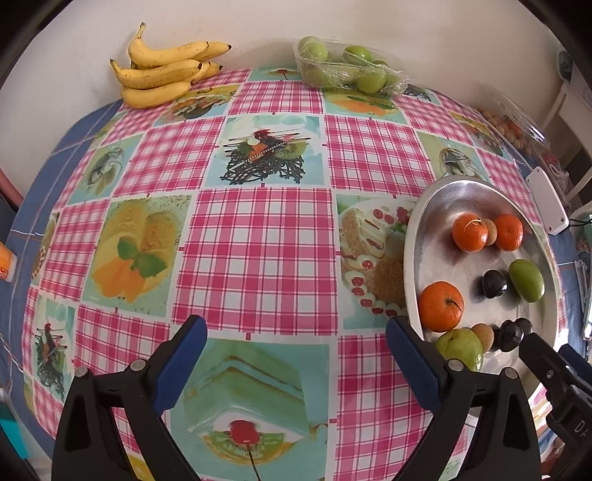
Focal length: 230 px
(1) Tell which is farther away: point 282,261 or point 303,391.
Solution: The farther one is point 282,261.
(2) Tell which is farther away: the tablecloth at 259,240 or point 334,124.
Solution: The farther one is point 334,124.
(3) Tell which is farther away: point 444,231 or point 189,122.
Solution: The farther one is point 189,122.
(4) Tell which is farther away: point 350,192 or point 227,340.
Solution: The farther one is point 350,192.
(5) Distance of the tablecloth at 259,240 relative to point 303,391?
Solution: Around 116 millimetres.
